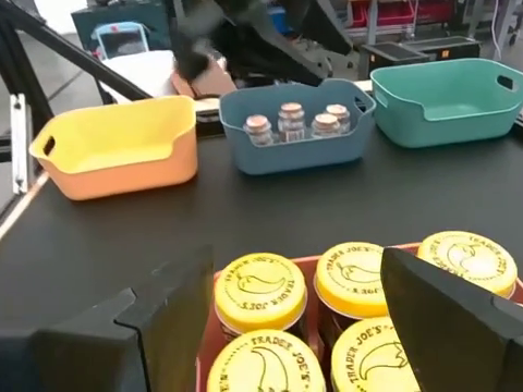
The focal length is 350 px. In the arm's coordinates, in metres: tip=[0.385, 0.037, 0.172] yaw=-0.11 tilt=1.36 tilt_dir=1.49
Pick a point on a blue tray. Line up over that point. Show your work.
Blue tray: at (293, 147)
Spot straight below the gripper: (314, 375)
Error right in the picture ≈ 0.006 m (as if seen from straight overhead; perspective puts the point's pixel left of the landing spot)
Error up in the picture ≈ 0.337 m
Picture right, in the arm's axes = (cos(yaw), sin(yaw)) = (cos(-0.11), sin(-0.11)) = (0.994, -0.110)
Picture up, in the arm's axes = (-sin(yaw), cos(yaw)) = (0.110, 0.994)
Move = error right × picture right + error up × picture up = 0.006 × (0.994, -0.110) + 0.337 × (0.110, 0.994) = (0.043, 0.334) m
New position = tip + move = (0.385, 0.037) + (0.043, 0.334) = (0.428, 0.371) m
Distance to move = √(0.043² + 0.334²) = 0.337 m
Lined up before the move (within 0.02 m)? 0.337 ≥ 0.02, so no
